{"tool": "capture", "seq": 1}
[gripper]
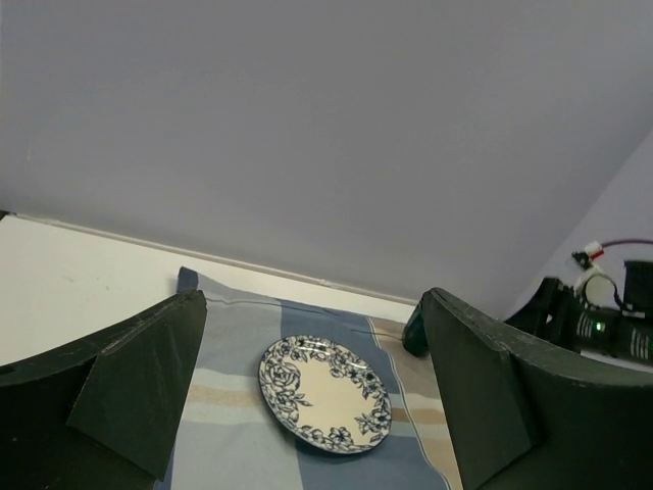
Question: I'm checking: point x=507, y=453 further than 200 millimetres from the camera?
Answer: No.

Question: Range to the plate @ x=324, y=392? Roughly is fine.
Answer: 607 millimetres.

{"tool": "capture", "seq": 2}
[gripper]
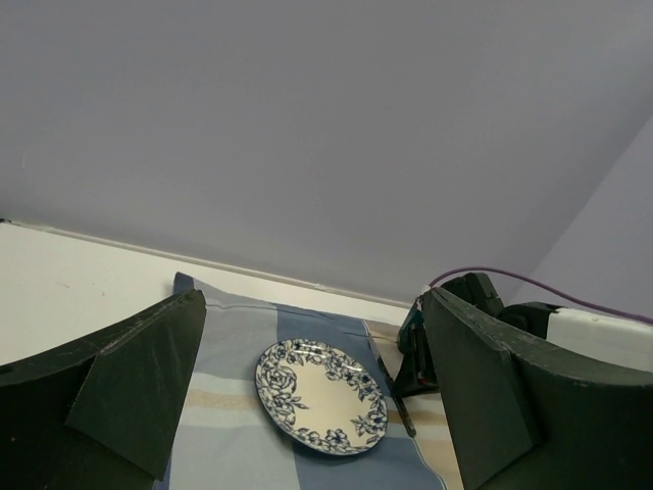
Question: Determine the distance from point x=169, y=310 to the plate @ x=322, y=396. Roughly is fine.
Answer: 533 millimetres.

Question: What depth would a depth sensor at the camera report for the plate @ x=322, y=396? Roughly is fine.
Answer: 611 millimetres.

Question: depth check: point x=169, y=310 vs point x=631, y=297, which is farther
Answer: Point x=631, y=297.

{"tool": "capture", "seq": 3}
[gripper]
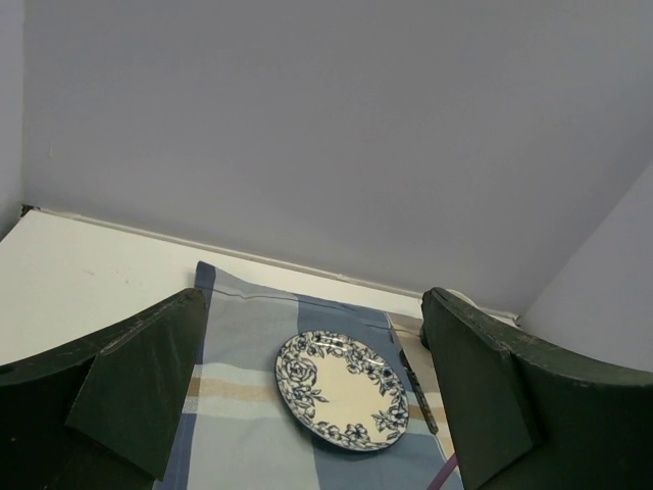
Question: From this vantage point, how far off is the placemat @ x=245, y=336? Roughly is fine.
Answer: 614 millimetres.

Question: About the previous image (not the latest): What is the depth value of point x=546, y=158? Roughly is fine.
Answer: 869 millimetres.

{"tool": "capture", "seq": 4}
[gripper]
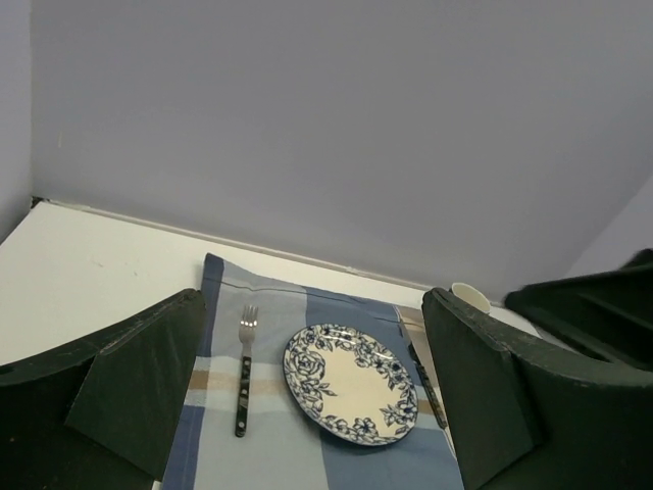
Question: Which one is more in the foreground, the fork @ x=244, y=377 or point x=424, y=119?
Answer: The fork @ x=244, y=377.

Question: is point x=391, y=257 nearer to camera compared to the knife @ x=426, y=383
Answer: No.

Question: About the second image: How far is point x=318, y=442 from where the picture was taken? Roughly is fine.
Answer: 530 millimetres.

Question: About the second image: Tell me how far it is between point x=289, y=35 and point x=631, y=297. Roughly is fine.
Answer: 853 millimetres.

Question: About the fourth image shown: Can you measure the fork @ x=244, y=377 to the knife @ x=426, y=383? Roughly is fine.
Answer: 312 millimetres.

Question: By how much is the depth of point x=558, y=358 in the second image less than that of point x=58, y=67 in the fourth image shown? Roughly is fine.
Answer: 510 millimetres.

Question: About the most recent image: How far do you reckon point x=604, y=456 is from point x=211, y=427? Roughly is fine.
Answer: 475 millimetres.

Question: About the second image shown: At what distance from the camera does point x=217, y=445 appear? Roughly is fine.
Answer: 476 millimetres.

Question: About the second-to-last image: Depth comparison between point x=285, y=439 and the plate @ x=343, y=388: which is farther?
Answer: The plate @ x=343, y=388.

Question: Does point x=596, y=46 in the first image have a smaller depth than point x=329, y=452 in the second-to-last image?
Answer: No.

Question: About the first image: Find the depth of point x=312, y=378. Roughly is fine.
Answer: 620 millimetres.

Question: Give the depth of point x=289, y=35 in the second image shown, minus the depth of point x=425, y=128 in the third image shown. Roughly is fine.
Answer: -110 millimetres.

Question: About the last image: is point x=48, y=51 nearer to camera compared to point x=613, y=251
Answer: Yes.

